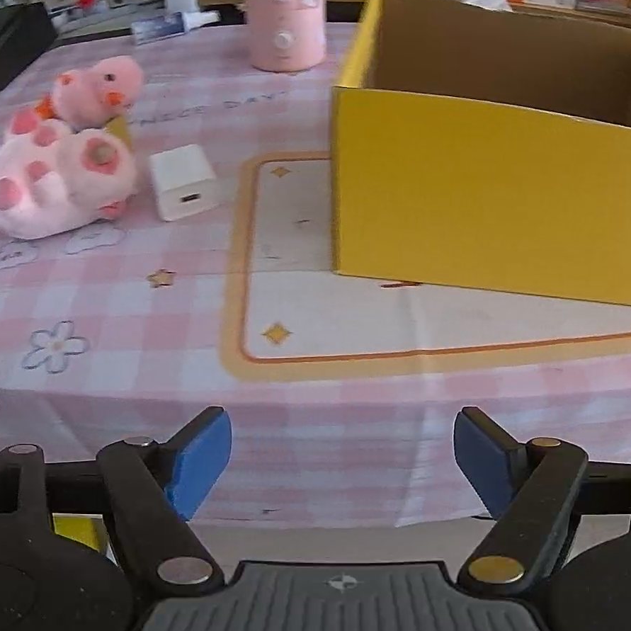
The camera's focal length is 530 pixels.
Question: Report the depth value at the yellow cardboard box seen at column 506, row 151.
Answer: 9.1 inches

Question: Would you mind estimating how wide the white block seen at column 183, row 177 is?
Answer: 1.6 inches

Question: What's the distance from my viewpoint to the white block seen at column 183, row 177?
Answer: 13.2 inches

